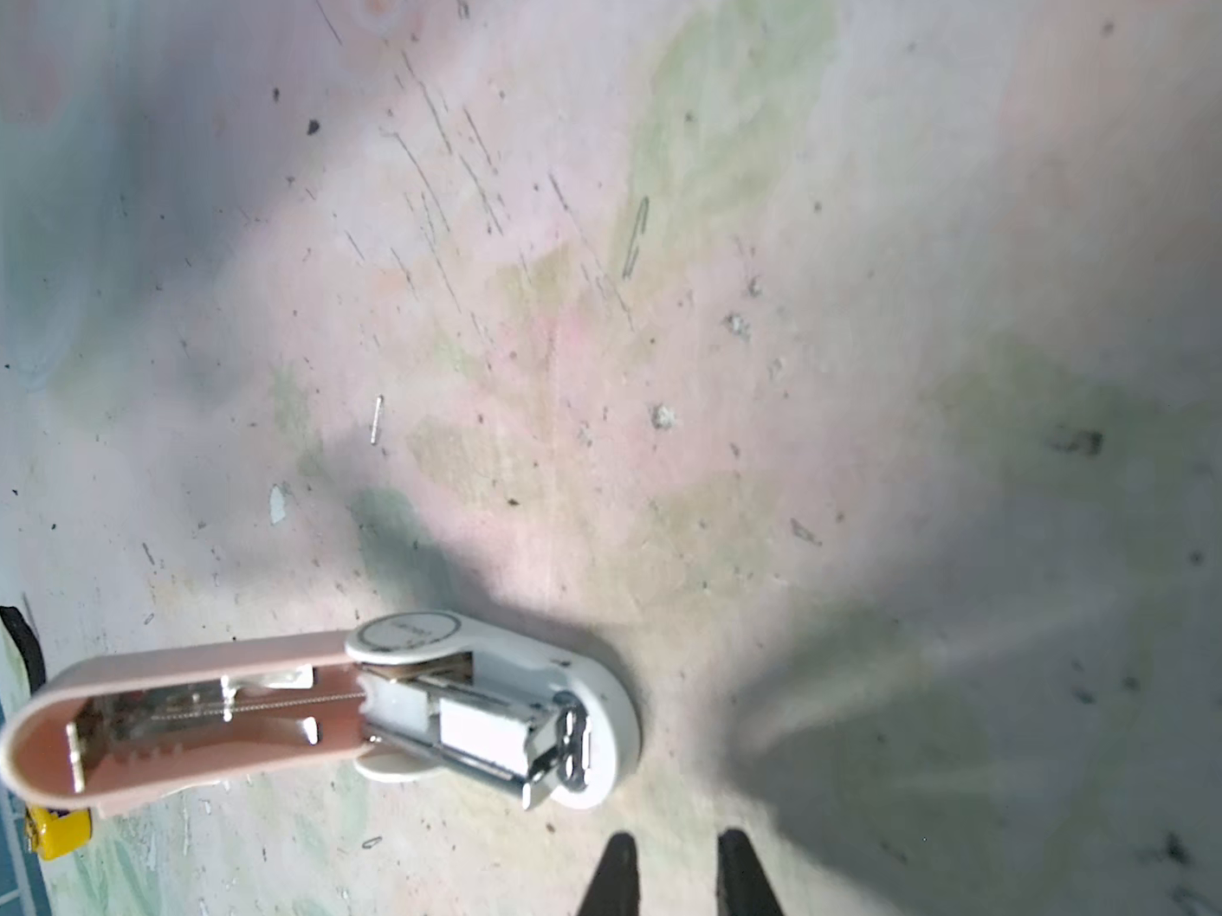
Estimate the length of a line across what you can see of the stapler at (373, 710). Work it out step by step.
Actual size: about 11.0 cm
Endpoints: (18, 713), (634, 709)
Size in the image = sqrt((634 - 18)^2 + (713 - 709)^2) = 616 px
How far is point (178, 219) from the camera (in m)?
0.20
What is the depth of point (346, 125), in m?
0.14
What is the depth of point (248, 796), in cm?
23.0
